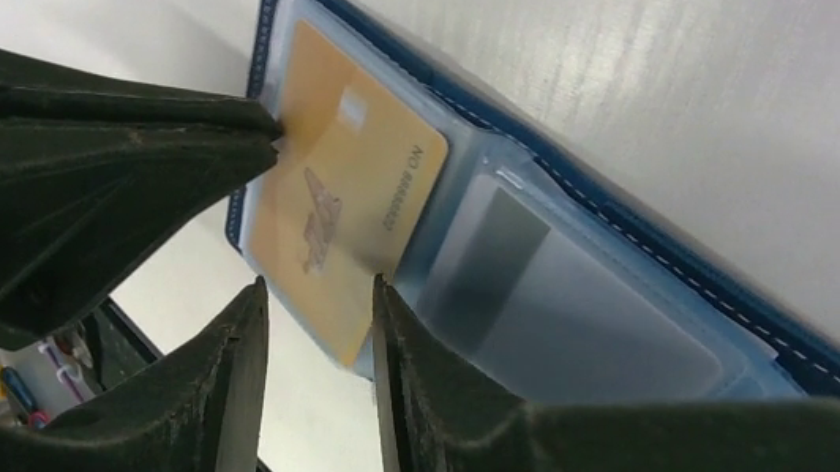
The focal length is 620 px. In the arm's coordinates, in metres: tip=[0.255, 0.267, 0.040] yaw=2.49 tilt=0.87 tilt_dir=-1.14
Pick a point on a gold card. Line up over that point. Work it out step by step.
Gold card: at (346, 190)
Where the gripper would land: (369, 270)
Offset right in the picture ≈ -0.008 m
Offset up in the picture ≈ 0.020 m
Picture right, in the arm's axes = (cos(yaw), sin(yaw)) = (cos(2.49), sin(2.49)) = (-0.795, 0.606)
Picture up, in the arm's axes = (-sin(yaw), cos(yaw)) = (-0.606, -0.795)
Move = offset right × picture right + offset up × picture up = -0.008 × (-0.795, 0.606) + 0.020 × (-0.606, -0.795) = (-0.006, -0.021) m
Goal = tip + move = (0.255, 0.267) + (-0.006, -0.021) = (0.249, 0.246) m
Length of the move = √((-0.006)² + (-0.021)²) = 0.022 m
Lined up before moving (within 0.02 m)? 0.022 ≥ 0.02, so no
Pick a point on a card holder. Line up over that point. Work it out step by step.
Card holder: at (542, 275)
Where the gripper would land: (369, 270)
Offset right in the picture ≈ 0.046 m
Offset up in the picture ≈ 0.020 m
Picture right, in the arm's axes = (cos(yaw), sin(yaw)) = (cos(2.49), sin(2.49)) = (-0.795, 0.606)
Picture up, in the arm's axes = (-sin(yaw), cos(yaw)) = (-0.606, -0.795)
Move = offset right × picture right + offset up × picture up = 0.046 × (-0.795, 0.606) + 0.020 × (-0.606, -0.795) = (-0.049, 0.012) m
Goal = tip + move = (0.255, 0.267) + (-0.049, 0.012) = (0.206, 0.279) m
Length of the move = √((-0.049)² + 0.012²) = 0.050 m
Lined up before moving (within 0.02 m)? 0.050 ≥ 0.02, so no
